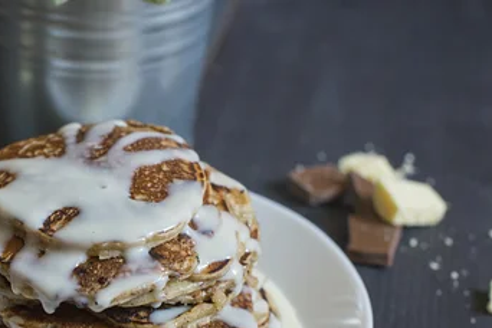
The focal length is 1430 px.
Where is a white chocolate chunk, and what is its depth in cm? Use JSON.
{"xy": [409, 203], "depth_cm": 70.3}
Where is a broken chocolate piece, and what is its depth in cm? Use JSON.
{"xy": [317, 184], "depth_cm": 72.5}
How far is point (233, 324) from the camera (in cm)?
56.3
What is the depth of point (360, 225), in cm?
69.3
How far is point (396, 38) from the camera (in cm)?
91.2
